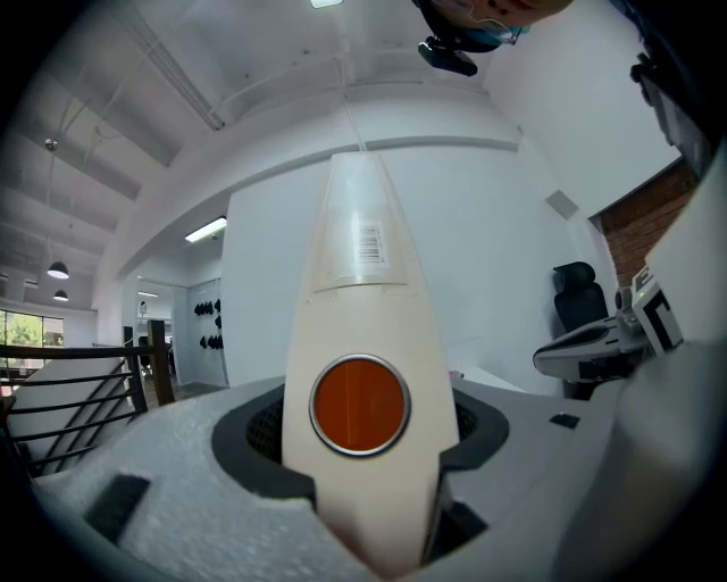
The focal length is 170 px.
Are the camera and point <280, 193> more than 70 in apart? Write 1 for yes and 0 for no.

0

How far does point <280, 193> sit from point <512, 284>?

57.7 in

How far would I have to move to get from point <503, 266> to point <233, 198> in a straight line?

Somewhere around 71.6 in.

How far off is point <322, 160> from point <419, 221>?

Looks like 30.2 in.

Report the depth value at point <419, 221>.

It's 33.0 in away.

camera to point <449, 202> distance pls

33.1 in or so.

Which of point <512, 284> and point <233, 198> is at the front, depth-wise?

Point <512, 284>, it seems.

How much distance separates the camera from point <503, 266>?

That's 29.8 in.

